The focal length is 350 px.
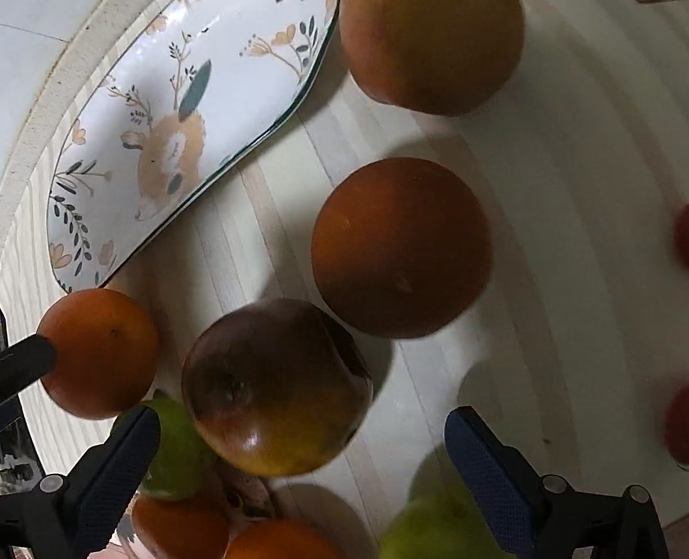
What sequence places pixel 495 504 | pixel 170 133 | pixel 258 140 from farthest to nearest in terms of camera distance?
pixel 170 133 > pixel 258 140 > pixel 495 504

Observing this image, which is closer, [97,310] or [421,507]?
[421,507]

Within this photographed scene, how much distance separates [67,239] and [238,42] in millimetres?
196

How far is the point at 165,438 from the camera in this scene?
13.7cm

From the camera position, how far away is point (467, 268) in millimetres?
84

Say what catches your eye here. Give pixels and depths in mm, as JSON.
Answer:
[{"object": "orange", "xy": [100, 352], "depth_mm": 137}, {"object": "striped cloth", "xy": [560, 151], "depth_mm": 108}, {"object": "dark red apple", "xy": [276, 386], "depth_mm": 96}, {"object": "yellow-red fruit", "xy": [429, 26], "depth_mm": 78}, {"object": "plate", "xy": [236, 26], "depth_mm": 157}]

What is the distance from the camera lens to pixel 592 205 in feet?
0.34

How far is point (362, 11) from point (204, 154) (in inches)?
4.36

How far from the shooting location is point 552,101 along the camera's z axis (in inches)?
4.25

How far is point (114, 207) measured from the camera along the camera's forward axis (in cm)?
19.7

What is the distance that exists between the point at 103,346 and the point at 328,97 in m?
0.16

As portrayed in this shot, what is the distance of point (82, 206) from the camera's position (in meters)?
0.22

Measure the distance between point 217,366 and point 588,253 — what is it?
0.436 feet

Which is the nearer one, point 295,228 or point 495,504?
point 495,504

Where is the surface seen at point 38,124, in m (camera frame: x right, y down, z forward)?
(-0.327, -0.186, 0.249)

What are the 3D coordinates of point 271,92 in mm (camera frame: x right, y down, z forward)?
(-32, -89, 146)

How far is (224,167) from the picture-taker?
13.3 centimetres

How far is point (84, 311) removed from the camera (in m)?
0.14
